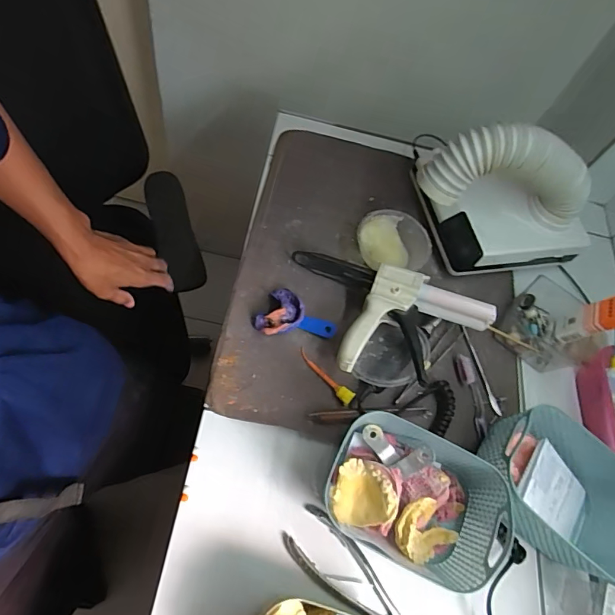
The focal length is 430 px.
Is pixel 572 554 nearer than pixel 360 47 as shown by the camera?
Yes

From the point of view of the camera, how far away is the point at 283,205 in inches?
25.19

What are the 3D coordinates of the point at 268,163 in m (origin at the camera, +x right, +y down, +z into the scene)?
(-0.061, -0.222, 0.672)

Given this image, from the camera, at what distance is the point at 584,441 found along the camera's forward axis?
0.467m

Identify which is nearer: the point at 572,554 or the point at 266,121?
the point at 572,554

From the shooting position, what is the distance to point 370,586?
1.432 feet

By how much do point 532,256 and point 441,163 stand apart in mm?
193

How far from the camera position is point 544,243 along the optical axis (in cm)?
59.3

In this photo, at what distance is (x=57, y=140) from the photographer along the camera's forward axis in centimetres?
70.6

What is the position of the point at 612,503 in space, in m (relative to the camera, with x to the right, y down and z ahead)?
(0.353, 0.228, 0.504)

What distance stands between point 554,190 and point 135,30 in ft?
2.717

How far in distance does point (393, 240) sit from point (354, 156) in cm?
18.1

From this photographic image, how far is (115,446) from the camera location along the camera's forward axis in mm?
606

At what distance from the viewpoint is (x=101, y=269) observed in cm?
51.2

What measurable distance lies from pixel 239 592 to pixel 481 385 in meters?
0.364

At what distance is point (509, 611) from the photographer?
44.1 cm

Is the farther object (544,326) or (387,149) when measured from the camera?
(387,149)

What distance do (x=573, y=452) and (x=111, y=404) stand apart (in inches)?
21.13

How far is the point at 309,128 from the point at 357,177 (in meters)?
0.121

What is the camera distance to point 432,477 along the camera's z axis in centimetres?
45.4

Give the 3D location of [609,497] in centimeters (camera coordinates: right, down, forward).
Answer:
(34.9, 21.9, 50.1)

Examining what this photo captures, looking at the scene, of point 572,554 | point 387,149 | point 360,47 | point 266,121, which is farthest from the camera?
point 266,121

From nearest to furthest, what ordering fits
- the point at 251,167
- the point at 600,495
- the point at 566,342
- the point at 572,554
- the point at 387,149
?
the point at 572,554 < the point at 600,495 < the point at 566,342 < the point at 387,149 < the point at 251,167
